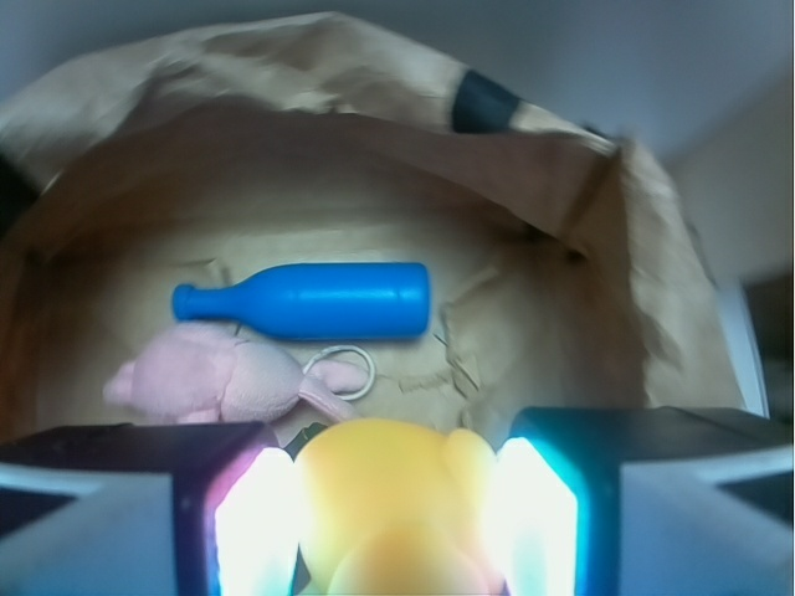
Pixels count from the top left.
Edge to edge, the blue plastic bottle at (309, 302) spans 3 cm.
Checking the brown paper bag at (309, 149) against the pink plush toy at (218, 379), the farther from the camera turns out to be the brown paper bag.
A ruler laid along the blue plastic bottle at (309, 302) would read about 11 cm.
